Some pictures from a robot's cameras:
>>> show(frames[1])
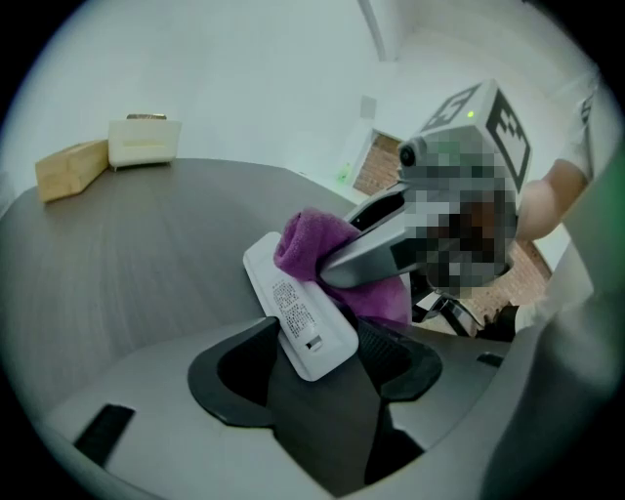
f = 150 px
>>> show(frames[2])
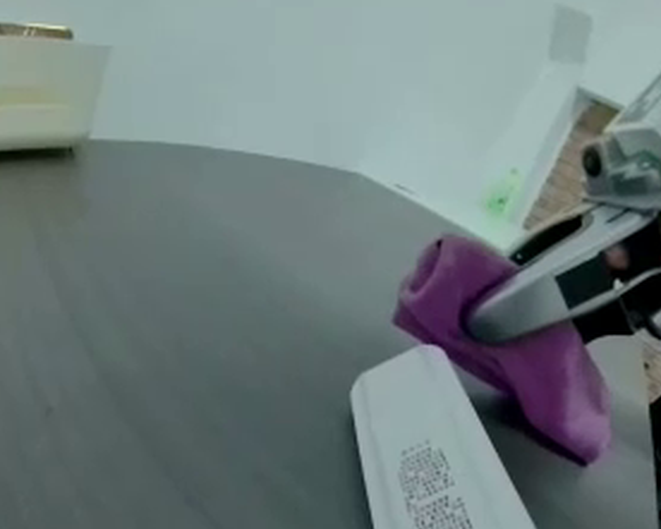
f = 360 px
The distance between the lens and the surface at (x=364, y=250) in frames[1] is 3.1 inches.
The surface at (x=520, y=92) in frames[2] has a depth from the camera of 53.7 inches.
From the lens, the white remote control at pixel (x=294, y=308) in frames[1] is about 4.0 inches away.
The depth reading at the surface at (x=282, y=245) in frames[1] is 4.0 inches.
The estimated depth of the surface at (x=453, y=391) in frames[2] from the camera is 4.3 inches.
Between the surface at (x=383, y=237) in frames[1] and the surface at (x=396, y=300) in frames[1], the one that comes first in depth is the surface at (x=383, y=237) in frames[1].
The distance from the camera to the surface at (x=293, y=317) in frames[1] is 3.8 inches.
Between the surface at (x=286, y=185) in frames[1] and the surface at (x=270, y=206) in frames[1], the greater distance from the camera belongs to the surface at (x=286, y=185) in frames[1].
